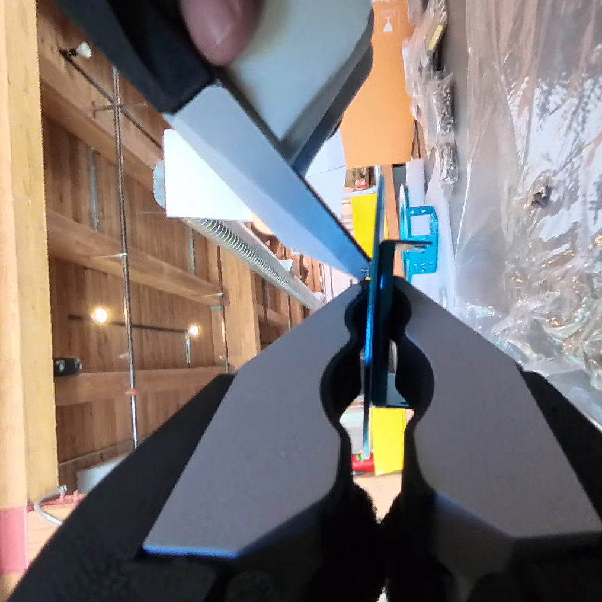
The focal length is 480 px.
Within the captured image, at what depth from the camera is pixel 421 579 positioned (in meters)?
0.109

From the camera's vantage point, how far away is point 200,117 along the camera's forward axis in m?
0.121

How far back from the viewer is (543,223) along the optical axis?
164 mm

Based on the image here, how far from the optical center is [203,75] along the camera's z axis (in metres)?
0.118

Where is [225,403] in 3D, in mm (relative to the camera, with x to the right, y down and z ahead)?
(-12, 19, 91)

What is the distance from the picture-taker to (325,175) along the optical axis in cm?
67.1

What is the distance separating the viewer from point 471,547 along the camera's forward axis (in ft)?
0.203

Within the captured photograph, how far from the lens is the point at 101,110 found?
4969 millimetres

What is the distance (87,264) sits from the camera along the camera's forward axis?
15.591 ft

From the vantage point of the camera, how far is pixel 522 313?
0.619ft
